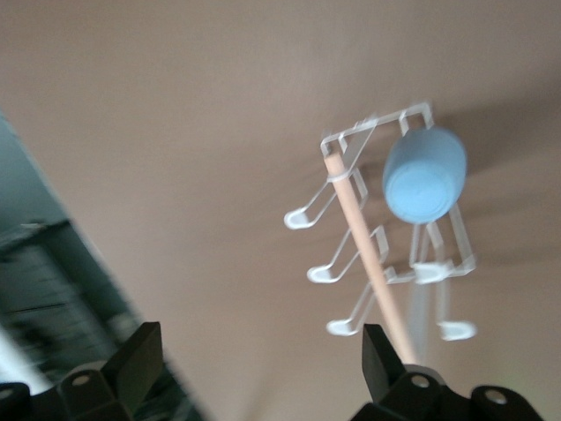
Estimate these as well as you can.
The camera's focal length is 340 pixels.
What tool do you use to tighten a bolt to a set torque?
A torque wrench
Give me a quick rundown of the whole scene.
A white wire rack with a wooden rod sits on a plain beige surface, with a light blue cup on it. Two black gripper fingers show along the bottom edge, and there's a dark, cluttered area past the surface at the left.
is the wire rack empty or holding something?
Holding something
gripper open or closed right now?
Open
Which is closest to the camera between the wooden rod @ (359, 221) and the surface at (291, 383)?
The wooden rod @ (359, 221)
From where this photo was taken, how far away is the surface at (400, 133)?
40.7cm
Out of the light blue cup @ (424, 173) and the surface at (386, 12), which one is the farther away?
The surface at (386, 12)
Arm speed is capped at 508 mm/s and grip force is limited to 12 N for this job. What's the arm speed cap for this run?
The arm speed is capped at 508 mm/s.
